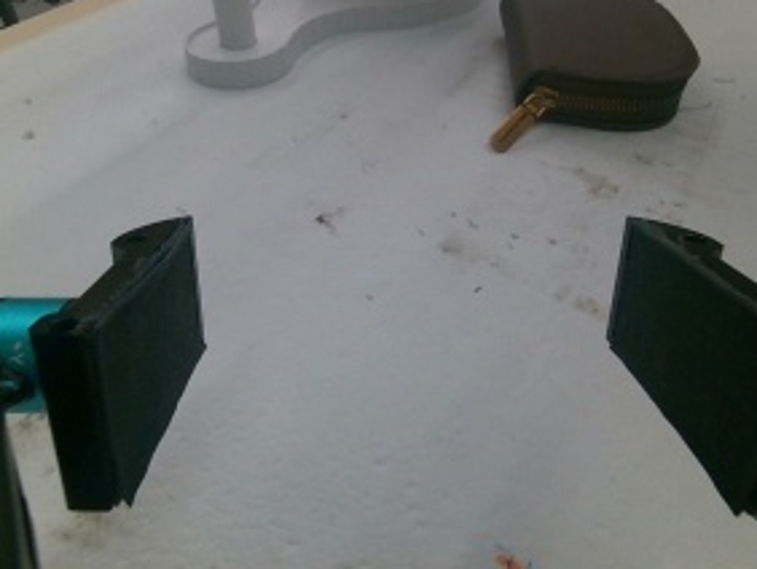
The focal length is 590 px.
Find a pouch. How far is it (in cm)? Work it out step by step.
Location: (602, 49)
Endpoints: (511, 69), (693, 69)
Apparent size = 693 - 511 = 182 px
Physical size ~ 8.1 cm
Depth = focal length * physical size / apparent size = 590 * 8.1 / 182 = 26.3 cm
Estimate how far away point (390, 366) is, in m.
0.182
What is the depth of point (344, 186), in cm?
24.7
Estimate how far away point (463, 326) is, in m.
0.193
